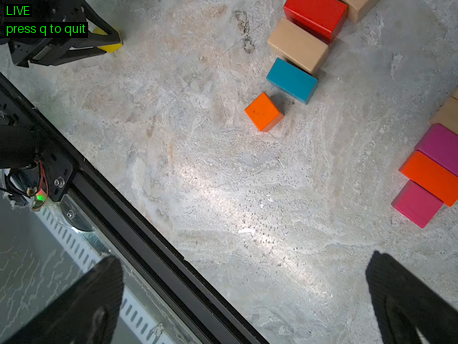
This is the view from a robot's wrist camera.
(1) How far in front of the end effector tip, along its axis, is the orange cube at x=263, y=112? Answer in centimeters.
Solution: 20.8 centimetres
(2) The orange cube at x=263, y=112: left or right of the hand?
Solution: right
